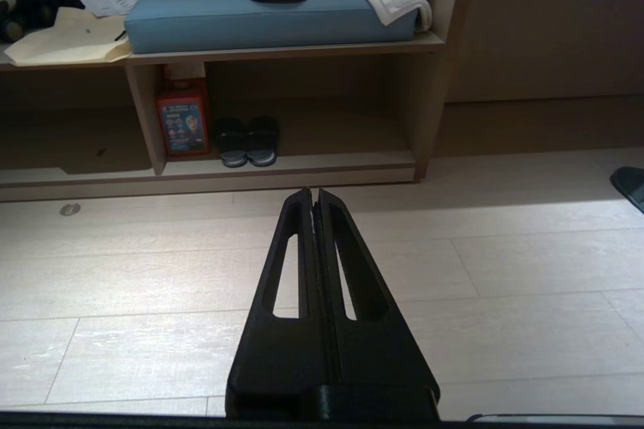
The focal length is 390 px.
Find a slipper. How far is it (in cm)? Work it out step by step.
Position in the image: (228, 127)
Opposite edges: (214, 143), (245, 141)
Apparent size = √((245 - 214)² + (143 - 141)²) = 31 px
Physical size ≈ 10.2 cm
Depth = focal length · physical size / apparent size = 390 · 10.2 / 31 = 128.3 cm
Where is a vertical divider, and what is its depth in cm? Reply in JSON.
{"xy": [144, 75], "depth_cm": 103.6}
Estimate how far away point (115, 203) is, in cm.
119.7
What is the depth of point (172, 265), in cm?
100.0
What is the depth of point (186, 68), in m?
1.214
